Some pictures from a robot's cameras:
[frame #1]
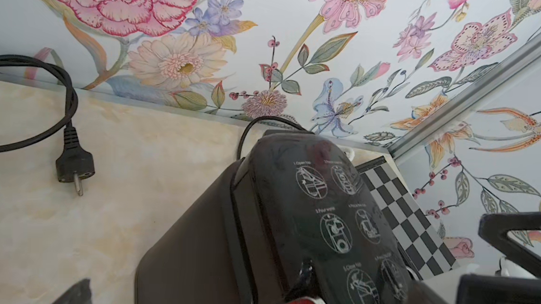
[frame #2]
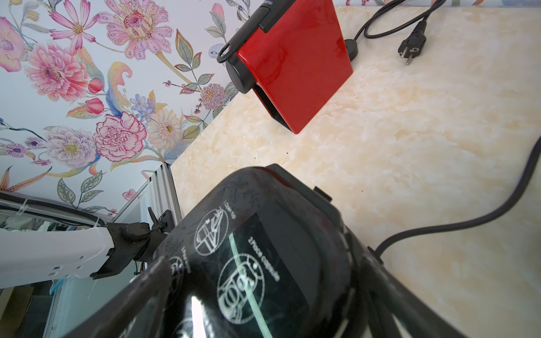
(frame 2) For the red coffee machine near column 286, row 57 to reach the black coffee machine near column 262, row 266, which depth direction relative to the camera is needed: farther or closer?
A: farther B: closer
B: closer
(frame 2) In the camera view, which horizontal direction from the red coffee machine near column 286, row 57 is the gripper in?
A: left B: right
A: left
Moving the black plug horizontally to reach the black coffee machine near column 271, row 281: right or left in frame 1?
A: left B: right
B: right
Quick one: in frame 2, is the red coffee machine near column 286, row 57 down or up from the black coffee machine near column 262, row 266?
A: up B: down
A: up
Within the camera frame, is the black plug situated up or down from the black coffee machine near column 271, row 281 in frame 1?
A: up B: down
A: up
